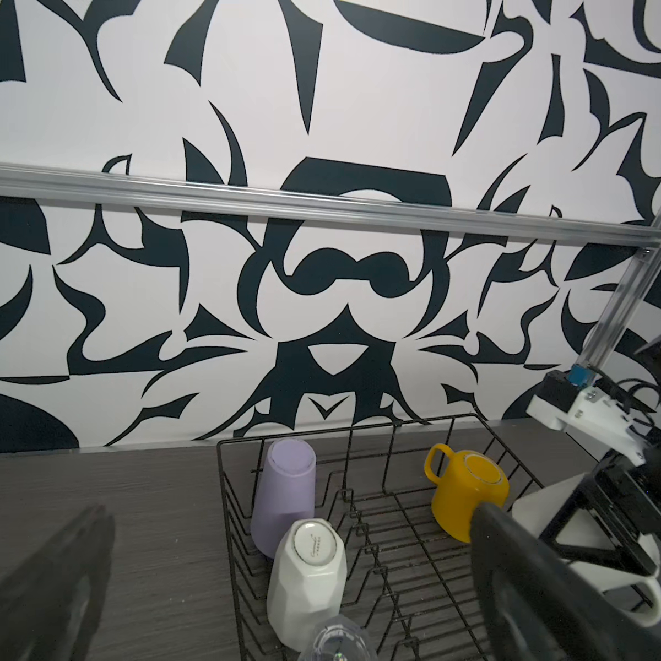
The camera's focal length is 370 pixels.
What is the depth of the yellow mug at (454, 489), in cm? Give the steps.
True size ≈ 11.4 cm
Edges: (433, 513), (485, 456)
Apparent size = √((485 − 433)² + (513 − 456)²) = 77 px
Depth = focal length × true size / apparent size = 370 × 11.4 / 77 = 54.8 cm
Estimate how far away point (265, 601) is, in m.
0.443
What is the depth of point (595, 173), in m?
0.617
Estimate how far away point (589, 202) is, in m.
0.641
